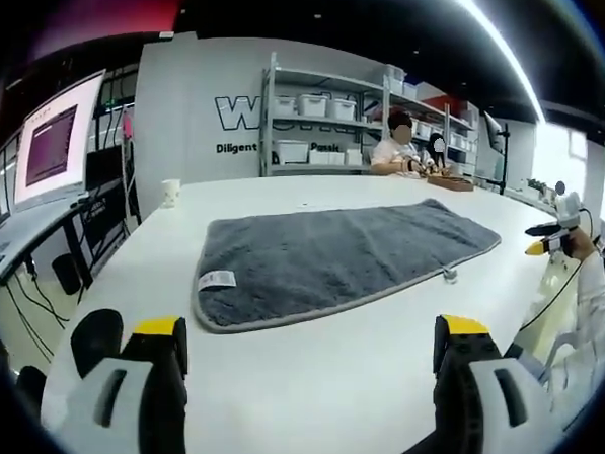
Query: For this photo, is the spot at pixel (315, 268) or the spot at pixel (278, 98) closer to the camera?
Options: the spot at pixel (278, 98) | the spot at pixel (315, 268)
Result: the spot at pixel (315, 268)
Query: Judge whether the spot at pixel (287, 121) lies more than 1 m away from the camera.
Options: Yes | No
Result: Yes
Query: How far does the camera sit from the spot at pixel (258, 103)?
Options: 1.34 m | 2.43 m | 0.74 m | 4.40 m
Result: 2.43 m
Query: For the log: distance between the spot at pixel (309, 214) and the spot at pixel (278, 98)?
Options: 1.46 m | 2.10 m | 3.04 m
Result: 2.10 m
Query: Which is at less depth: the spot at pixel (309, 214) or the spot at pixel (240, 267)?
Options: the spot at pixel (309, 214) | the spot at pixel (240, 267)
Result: the spot at pixel (240, 267)
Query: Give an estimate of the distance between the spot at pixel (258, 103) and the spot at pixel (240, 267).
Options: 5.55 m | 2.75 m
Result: 2.75 m
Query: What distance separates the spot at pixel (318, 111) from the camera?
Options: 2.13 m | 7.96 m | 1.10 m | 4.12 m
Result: 2.13 m
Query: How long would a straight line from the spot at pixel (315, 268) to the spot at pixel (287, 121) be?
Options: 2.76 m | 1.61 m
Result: 2.76 m
